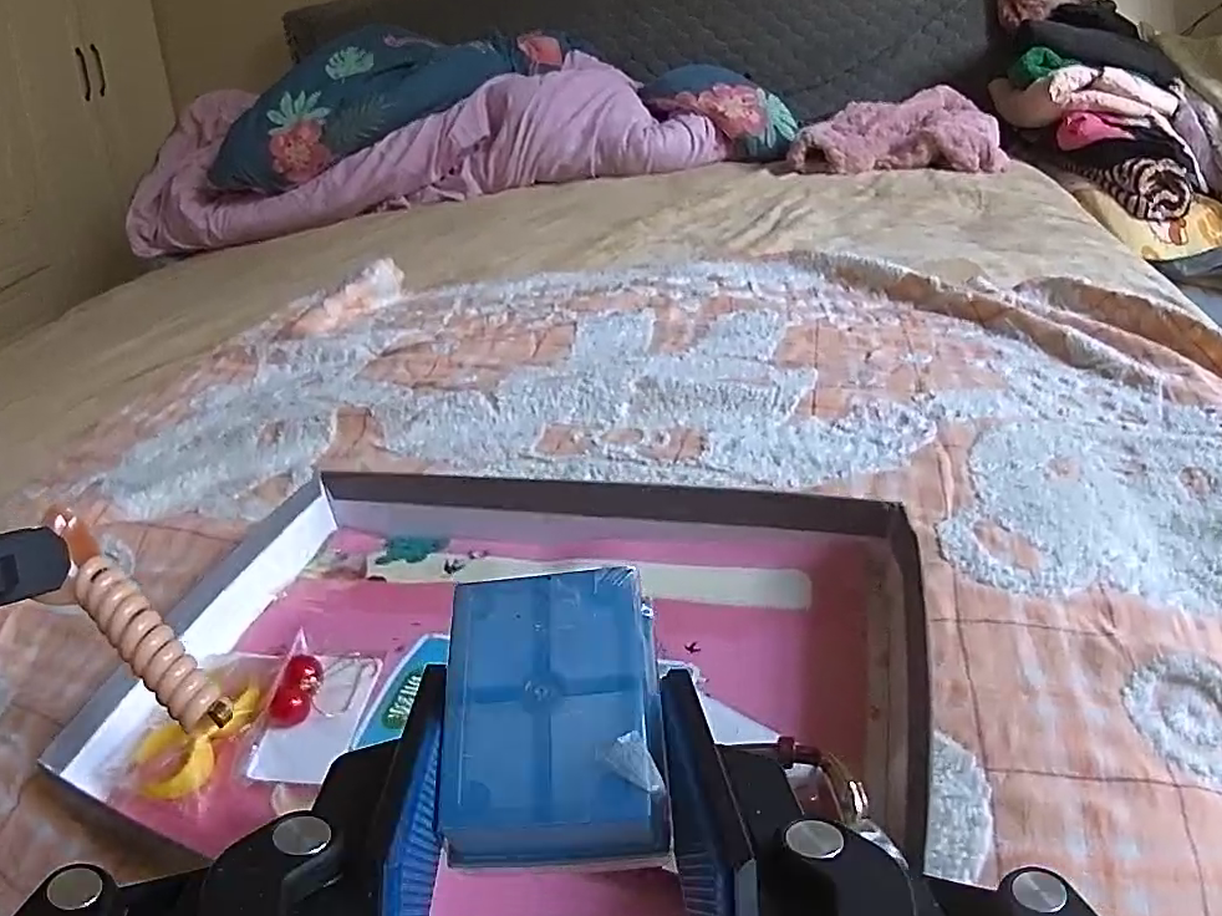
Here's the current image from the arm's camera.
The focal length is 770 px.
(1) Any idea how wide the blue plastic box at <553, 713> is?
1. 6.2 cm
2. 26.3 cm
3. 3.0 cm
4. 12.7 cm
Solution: 3. 3.0 cm
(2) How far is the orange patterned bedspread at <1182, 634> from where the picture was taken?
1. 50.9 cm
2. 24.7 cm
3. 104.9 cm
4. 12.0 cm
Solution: 2. 24.7 cm
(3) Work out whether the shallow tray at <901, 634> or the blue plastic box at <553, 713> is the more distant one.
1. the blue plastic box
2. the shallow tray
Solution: 2. the shallow tray
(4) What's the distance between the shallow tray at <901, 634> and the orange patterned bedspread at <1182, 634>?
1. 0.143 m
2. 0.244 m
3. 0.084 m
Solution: 1. 0.143 m
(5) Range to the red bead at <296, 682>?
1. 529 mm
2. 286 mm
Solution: 2. 286 mm
